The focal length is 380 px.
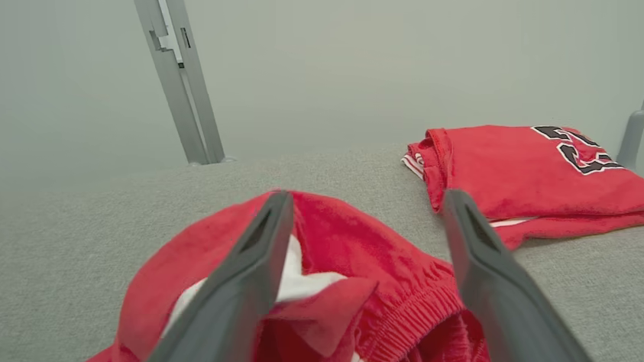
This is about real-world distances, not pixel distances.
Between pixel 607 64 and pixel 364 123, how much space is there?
21.31 inches

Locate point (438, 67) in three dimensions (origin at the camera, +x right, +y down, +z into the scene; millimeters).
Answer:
(232, -226, 729)

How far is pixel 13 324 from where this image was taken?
27.4 cm

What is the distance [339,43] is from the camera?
2.299ft

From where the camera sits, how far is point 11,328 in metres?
0.272

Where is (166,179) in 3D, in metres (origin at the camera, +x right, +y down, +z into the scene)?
(-0.179, -0.001, 0.451)

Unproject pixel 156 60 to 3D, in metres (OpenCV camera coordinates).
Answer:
(-0.302, -0.220, 0.704)

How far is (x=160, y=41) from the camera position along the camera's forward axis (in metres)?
0.689

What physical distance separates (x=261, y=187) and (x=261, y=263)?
0.327 metres

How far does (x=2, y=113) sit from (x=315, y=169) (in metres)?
0.675

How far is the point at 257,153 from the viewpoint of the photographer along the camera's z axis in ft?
2.622

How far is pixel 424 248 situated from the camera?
293 millimetres

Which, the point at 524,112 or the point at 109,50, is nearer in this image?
the point at 109,50

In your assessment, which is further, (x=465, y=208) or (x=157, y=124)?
(x=157, y=124)

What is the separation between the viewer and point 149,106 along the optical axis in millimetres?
742

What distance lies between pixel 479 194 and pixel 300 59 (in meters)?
0.506

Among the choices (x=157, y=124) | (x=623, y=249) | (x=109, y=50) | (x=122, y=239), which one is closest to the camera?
(x=623, y=249)

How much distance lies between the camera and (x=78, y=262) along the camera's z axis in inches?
12.83

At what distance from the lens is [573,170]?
12.99 inches

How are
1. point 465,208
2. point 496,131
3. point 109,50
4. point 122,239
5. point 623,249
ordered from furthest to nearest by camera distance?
point 109,50, point 496,131, point 122,239, point 623,249, point 465,208

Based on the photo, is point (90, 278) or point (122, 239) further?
point (122, 239)

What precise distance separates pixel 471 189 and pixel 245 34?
538mm

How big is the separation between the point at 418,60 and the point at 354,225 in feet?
1.976
